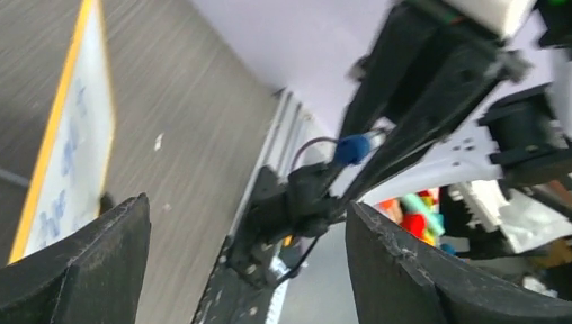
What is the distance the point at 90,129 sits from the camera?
41.6 cm

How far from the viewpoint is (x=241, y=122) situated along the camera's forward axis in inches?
31.17

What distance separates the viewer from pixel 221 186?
0.696 meters

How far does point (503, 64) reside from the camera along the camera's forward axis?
248mm

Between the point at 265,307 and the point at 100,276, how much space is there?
0.603 m

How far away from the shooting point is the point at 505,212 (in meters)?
1.625

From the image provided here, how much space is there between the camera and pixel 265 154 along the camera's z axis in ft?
2.657

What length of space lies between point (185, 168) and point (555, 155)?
435 mm

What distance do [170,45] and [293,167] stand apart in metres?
0.298

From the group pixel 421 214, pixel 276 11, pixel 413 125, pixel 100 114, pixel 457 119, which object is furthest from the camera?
pixel 421 214

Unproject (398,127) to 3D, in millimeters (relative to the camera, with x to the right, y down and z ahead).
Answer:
(61, -19, 274)

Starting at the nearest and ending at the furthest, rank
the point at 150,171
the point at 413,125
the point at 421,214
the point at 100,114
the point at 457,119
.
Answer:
the point at 413,125, the point at 457,119, the point at 100,114, the point at 150,171, the point at 421,214

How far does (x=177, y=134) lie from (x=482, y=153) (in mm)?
385

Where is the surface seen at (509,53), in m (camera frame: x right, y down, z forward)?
(0.113, -0.055, 0.251)

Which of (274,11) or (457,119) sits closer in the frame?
(457,119)

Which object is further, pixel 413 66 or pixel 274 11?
pixel 274 11

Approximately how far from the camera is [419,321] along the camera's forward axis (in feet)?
0.270

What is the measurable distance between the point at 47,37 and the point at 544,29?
0.504 meters

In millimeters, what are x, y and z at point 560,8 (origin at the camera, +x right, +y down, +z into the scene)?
(175, -99, 319)

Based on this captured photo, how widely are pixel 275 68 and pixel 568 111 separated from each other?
0.523 meters

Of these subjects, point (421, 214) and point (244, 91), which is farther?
point (421, 214)

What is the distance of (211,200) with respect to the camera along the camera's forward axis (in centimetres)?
66.8

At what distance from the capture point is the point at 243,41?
0.864m
